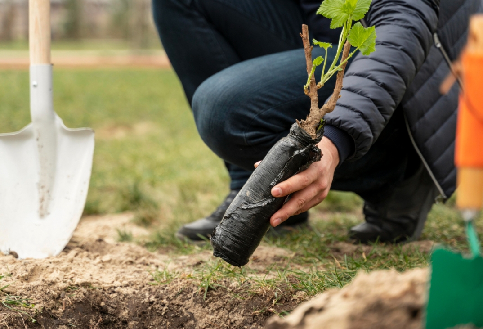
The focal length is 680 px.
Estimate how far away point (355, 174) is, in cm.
119.1
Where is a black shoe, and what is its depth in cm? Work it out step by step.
Position in the image: (217, 217)
Opposite edges: (180, 228), (308, 216)
Size in pixels = sqrt((308 - 180)^2 + (228 - 216)^2) = 129 px
Real size: about 24.4 cm
Depth = focal length * real size / size in pixels = 680 * 24.4 / 129 = 128.6 cm
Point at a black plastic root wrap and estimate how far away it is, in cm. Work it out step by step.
Position in the image: (261, 198)
Opposite edges: (221, 257), (321, 128)
Size in pixels = sqrt((321 - 221)^2 + (257 - 128)^2) = 163 px
Real size: about 20.8 cm
Depth = focal length * real size / size in pixels = 680 * 20.8 / 163 = 86.8 cm
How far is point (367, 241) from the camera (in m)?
1.253
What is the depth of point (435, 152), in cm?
108.8
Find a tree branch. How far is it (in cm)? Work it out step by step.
Position in the image: (333, 98)
Opposite edges: (312, 137), (345, 41)
Size in pixels = sqrt((345 - 312)^2 + (137 - 41)^2) = 102 px
Real size: about 12.6 cm
Depth = focal length * real size / size in pixels = 680 * 12.6 / 102 = 84.0 cm
